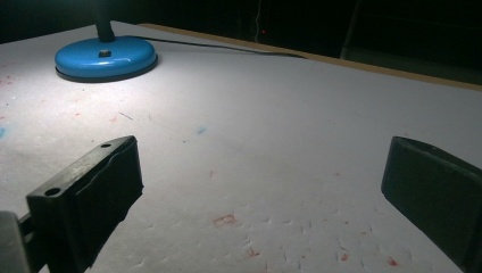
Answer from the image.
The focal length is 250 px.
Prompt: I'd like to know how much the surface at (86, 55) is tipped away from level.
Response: 1 deg

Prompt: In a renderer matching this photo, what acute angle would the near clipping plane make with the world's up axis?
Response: 36 deg

